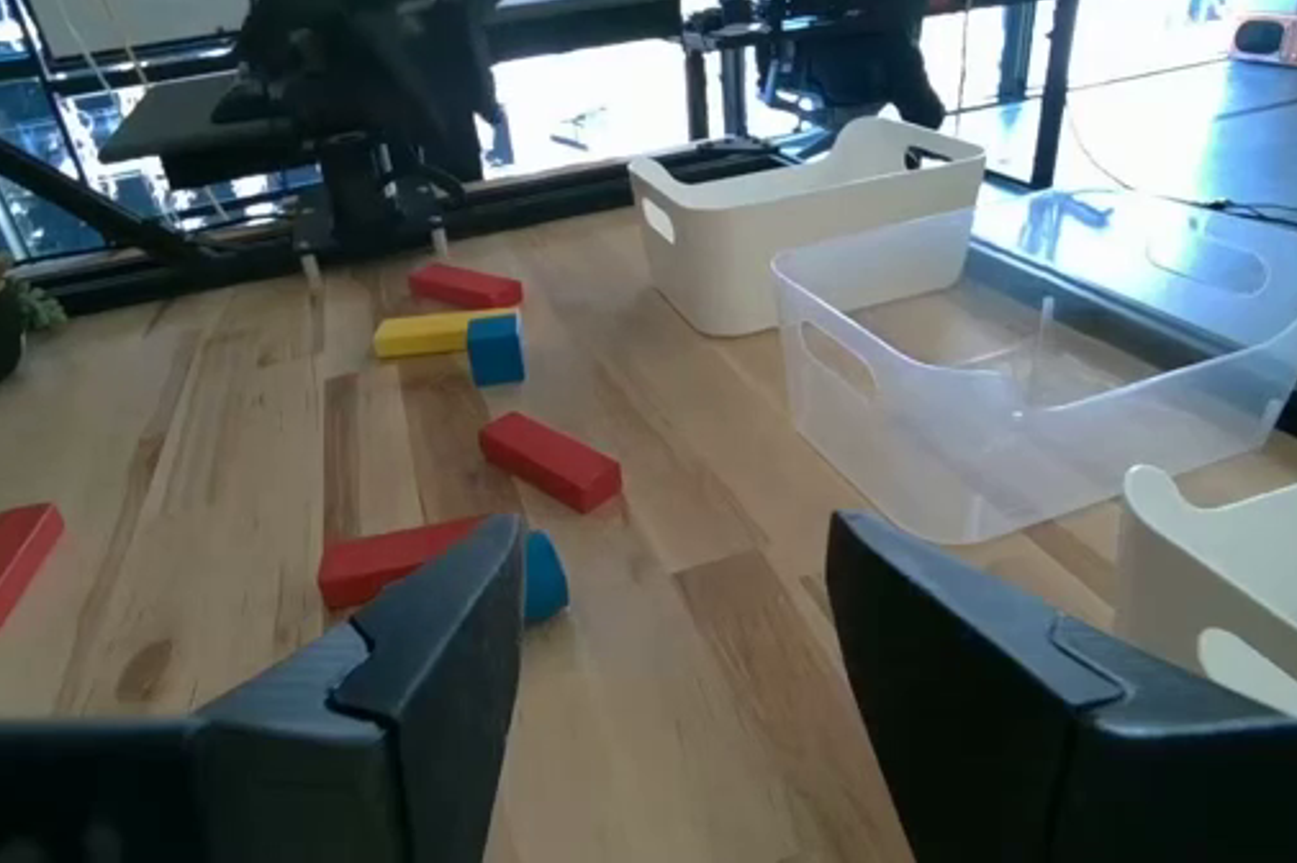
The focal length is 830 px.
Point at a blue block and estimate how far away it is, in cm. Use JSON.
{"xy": [496, 332], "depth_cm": 47.3}
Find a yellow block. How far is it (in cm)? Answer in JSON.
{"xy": [422, 335], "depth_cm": 51.6}
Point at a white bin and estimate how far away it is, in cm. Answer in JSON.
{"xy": [977, 409], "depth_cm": 28.5}
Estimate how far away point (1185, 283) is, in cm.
39.1
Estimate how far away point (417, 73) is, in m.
0.49
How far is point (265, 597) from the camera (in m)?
0.34
